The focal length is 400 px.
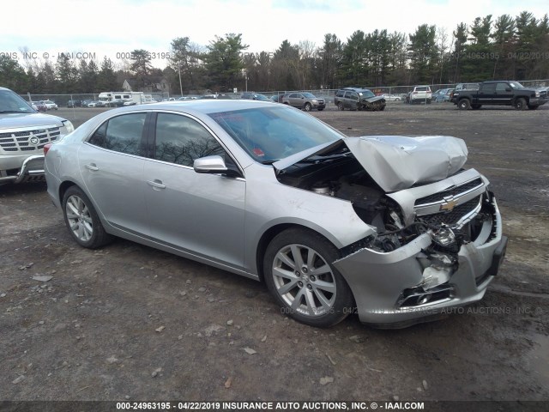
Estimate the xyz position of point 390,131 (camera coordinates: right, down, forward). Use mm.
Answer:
(4378, -2795, 15242)

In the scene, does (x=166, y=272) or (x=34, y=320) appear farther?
(x=166, y=272)

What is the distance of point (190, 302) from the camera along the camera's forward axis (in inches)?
138

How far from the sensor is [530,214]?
535 cm

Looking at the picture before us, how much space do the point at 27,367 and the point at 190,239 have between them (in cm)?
152

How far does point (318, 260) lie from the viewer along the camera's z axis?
293 cm

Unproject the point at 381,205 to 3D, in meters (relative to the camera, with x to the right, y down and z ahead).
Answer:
(0.77, 0.00, 2.93)

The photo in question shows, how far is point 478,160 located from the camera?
9000mm

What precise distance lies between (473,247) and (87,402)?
2617 millimetres

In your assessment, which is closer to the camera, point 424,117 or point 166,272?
point 166,272

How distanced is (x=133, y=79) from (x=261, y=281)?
76341 mm

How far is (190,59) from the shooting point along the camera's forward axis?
71.0 m

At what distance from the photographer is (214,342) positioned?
9.70 ft

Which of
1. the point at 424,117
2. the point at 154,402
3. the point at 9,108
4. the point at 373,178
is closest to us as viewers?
the point at 154,402

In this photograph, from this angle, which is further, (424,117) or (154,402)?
(424,117)

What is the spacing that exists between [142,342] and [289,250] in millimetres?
1282

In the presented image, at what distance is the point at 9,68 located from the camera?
55.3 m

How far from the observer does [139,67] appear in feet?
251

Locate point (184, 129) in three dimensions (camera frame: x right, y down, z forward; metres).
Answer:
(-0.82, -0.70, 3.71)

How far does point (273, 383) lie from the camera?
2.53 meters

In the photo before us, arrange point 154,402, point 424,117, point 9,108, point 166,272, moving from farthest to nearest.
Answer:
point 424,117 → point 9,108 → point 166,272 → point 154,402

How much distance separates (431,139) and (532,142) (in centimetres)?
983

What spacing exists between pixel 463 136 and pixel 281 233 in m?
11.9
